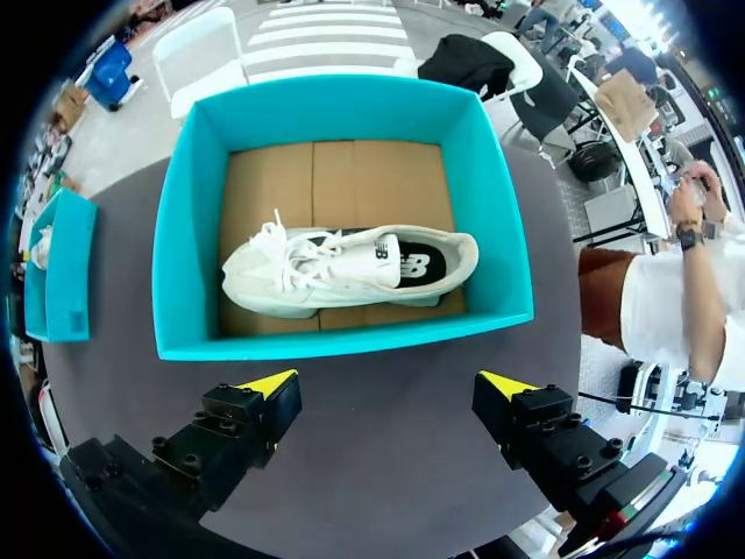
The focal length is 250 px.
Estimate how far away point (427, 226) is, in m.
0.350
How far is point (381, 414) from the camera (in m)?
0.317
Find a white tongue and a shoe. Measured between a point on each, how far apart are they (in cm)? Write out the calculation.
White tongue: pixel (374, 262), depth ≈ 22.5 cm
Shoe: pixel (291, 273), depth ≈ 22.2 cm
Offset across the image ≈ 8.0 cm
Depth offset = 22.5 - 22.2 = 0.3 cm
Total distance = √(offset across the image² + depth offset²) = √(8.0² + 0.3²) = 8.0 cm
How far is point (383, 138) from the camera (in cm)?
34.0
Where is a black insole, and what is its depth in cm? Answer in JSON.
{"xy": [423, 262], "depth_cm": 27.6}
